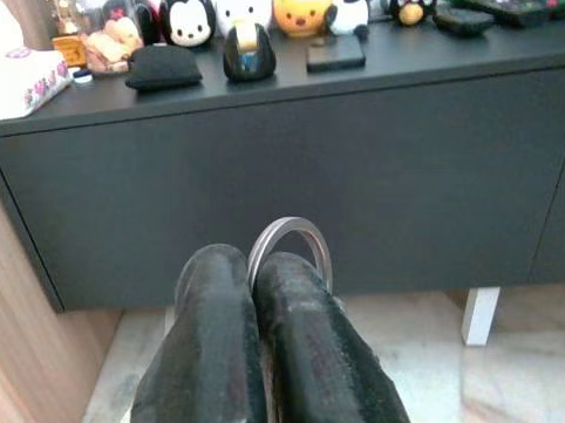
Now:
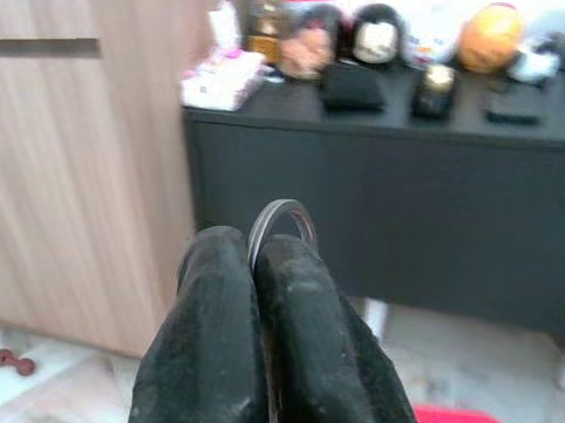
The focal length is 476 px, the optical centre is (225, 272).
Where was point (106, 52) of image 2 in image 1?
out of view
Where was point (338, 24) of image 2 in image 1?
[142, 9]
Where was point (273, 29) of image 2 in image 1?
[75, 27]
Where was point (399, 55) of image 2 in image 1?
[214, 32]
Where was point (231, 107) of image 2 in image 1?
[26, 112]
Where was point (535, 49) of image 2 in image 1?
[348, 0]
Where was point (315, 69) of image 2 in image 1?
[125, 59]
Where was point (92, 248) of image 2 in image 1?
out of view
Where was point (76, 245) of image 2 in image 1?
out of view
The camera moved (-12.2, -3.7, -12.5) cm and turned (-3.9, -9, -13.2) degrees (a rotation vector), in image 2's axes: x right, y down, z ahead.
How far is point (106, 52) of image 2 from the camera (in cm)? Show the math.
Same point in image 1: out of view, so can't triangulate
Depth by eye ≈ 61.1 cm
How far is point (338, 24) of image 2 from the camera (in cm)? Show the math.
Same point in image 1: (142, 9)
Lens distortion: small
With the camera's turn undone = (142, 9) rotated by (3.9, 9, 13.2) degrees = (283, -37)
Shift in y = -37 - 24 = -61 px
Pixels from centre = -37 - 272 = -309 px
Depth = (focal length * move down - pixels from centre * move ahead) / shift = (476 * (-3.7) - (-309) * (-12.5)) / (-61) = (-1761.2 - 3862.5) / (-61) = -5623.7 / (-61) = 92.2 cm
